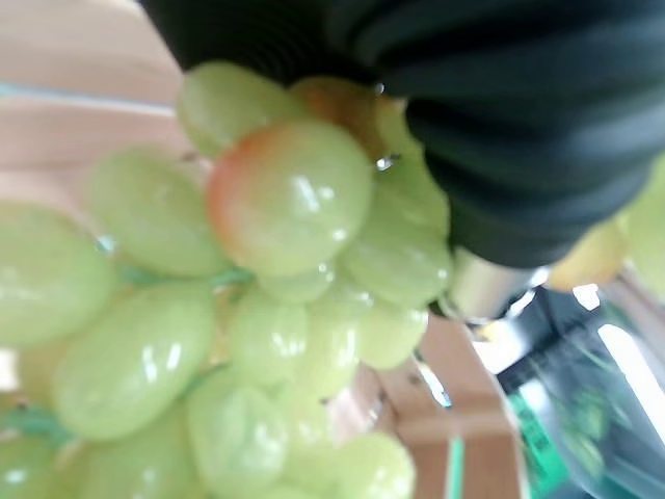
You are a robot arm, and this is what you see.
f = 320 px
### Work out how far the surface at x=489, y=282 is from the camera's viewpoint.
3.2 in

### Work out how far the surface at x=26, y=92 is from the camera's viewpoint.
6.3 in

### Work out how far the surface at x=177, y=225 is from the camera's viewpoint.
2.9 in

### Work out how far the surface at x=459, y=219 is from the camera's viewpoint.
2.8 in

